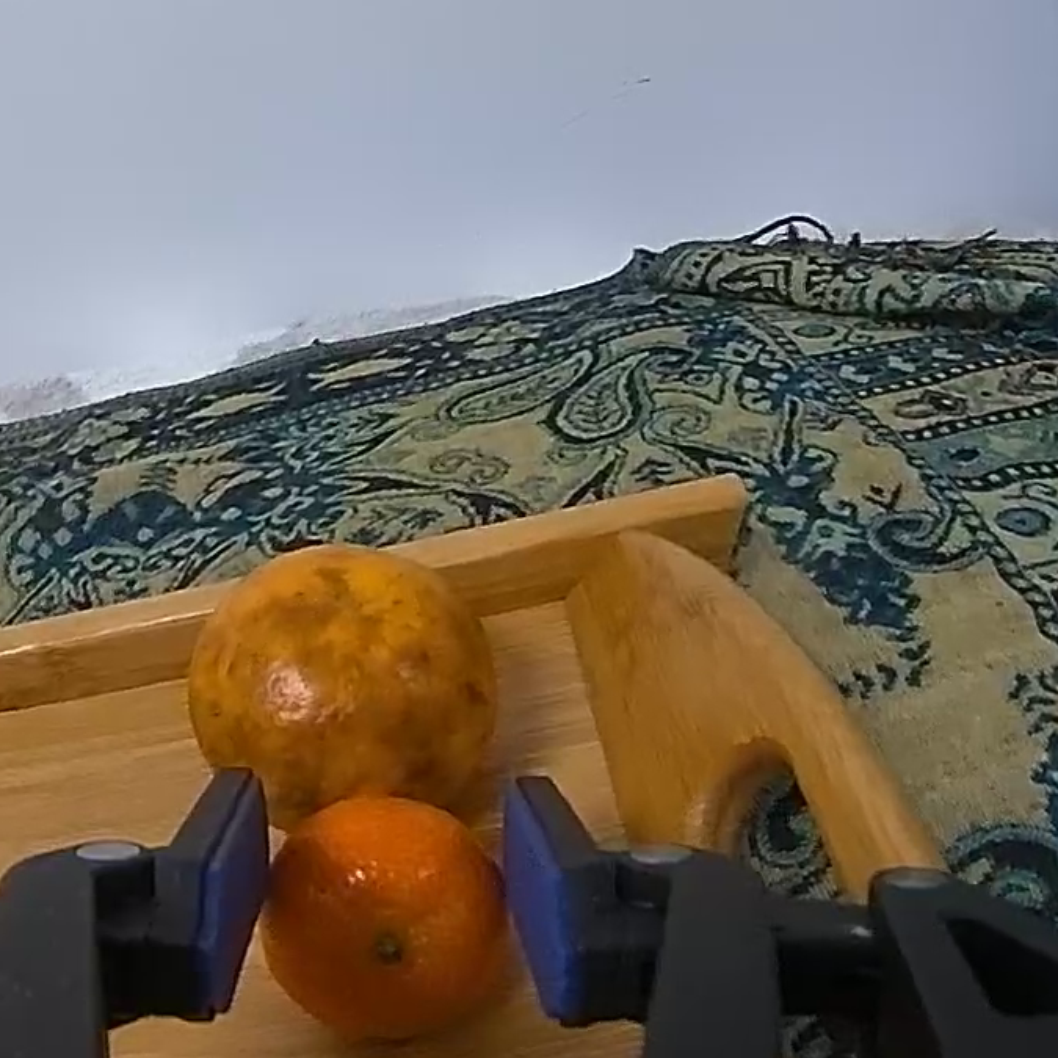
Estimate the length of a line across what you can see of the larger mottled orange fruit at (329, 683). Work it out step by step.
Actual size ≈ 5.1 cm
Edge pixels: (189, 699), (493, 665)
Size in pixels = √((493 - 189)² + (699 - 665)²) = 306 px
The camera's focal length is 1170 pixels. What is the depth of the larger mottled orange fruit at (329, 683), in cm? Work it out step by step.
Depth = focal length × actual size / size in pixels = 1170 × 5.1 / 306 = 19.5 cm
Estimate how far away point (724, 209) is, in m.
0.506
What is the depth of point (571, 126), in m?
0.488
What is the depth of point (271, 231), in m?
0.511
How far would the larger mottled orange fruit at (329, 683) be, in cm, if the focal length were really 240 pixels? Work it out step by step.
Depth = focal length × actual size / size in pixels = 240 × 5.1 / 306 = 4.0 cm
